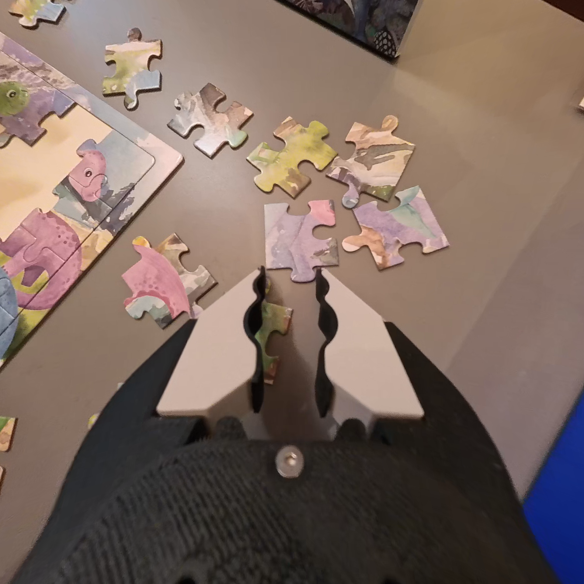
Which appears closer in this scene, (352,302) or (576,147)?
(352,302)

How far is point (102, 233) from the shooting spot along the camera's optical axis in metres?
0.17

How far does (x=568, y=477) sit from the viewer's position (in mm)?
116

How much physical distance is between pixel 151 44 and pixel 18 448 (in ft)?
0.97

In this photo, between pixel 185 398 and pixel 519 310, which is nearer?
pixel 185 398

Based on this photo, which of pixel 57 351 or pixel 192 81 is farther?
pixel 192 81

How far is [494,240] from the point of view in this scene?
15.4 cm

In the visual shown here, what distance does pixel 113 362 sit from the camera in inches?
5.98

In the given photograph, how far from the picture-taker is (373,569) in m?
0.04

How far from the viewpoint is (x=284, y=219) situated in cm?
16.4

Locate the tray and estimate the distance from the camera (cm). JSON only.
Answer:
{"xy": [170, 158], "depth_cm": 17.6}

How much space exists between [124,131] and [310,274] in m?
0.18

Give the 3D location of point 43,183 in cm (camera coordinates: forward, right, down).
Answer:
(17.7, -17.9, -7.8)

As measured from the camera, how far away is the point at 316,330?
0.492 ft

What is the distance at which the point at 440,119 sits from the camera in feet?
0.56

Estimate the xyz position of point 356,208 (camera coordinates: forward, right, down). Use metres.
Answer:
(0.162, 0.043, -0.055)

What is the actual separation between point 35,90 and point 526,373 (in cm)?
39.6

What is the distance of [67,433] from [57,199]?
15.6 cm
